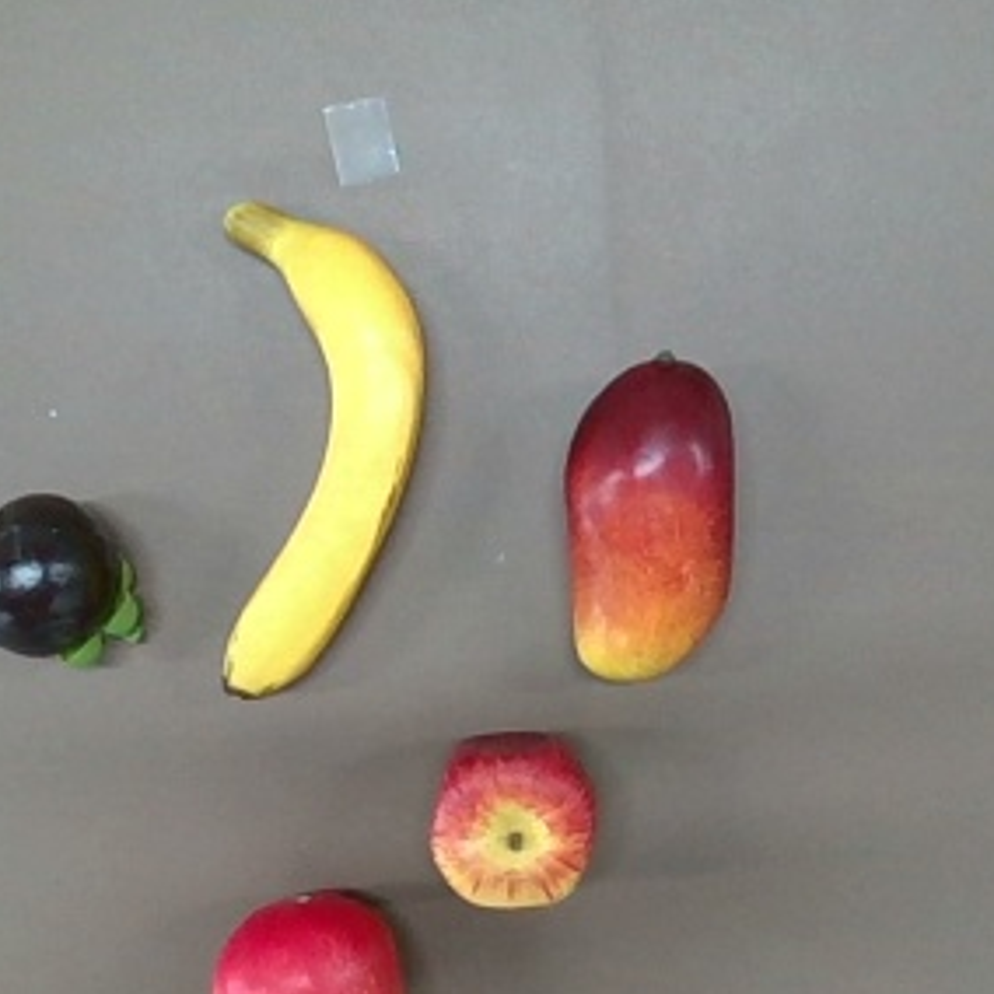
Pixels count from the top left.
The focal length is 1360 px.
The gripper is over the red apple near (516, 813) and must go to the banana. Which way across the image should it move, right or left?
left

If this photo were printed on thin paper and viewed through the back against a light, would the banana appear to the left or right of the red apple?
right

